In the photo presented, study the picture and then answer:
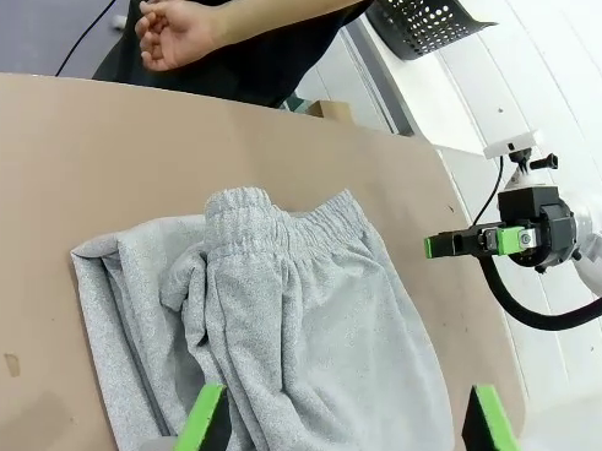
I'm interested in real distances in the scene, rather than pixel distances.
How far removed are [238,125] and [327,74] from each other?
5.587 ft

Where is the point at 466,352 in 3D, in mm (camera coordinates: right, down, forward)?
(245, 183, 601)

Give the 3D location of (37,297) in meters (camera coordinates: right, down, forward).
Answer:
(-0.145, 0.039, 0.212)

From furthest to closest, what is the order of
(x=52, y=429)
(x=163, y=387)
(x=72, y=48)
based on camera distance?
(x=72, y=48) > (x=163, y=387) > (x=52, y=429)

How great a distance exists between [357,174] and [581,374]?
158.7 cm

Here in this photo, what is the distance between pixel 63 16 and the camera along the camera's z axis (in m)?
1.307

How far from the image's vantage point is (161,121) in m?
0.333

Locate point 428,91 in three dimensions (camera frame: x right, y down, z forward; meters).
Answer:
(0.320, -0.335, 1.042)

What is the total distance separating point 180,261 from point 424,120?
30.53 inches

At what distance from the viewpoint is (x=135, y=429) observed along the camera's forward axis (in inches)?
8.74

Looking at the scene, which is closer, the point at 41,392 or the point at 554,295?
the point at 41,392

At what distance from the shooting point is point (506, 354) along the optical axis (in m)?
0.746

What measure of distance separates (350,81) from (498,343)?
1.492 metres

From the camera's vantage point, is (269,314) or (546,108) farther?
(546,108)

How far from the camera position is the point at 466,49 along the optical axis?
64.73 inches

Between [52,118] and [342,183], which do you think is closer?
[52,118]

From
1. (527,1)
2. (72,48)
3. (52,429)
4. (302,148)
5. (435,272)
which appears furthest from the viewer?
(527,1)

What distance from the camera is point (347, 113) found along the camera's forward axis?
74.43 inches

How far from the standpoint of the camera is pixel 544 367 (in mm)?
1578

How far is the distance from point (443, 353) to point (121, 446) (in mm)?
437

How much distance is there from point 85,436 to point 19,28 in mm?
1469

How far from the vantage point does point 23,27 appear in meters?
1.167

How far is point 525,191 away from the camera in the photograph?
442 millimetres
